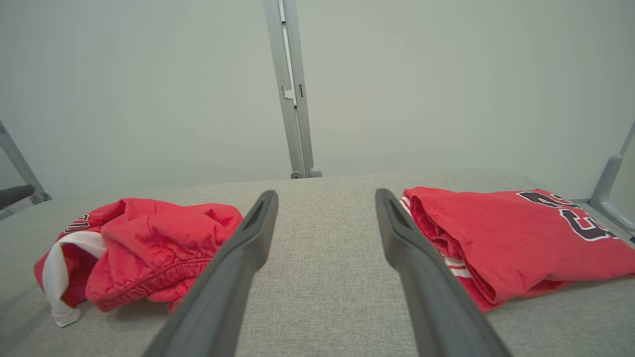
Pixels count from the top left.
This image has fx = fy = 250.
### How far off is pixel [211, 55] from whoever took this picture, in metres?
0.571

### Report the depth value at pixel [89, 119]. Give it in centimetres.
68.7

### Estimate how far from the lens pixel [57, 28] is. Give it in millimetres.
565

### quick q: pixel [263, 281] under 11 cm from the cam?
no

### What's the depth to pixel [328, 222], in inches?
12.8

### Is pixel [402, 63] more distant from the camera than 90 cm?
no

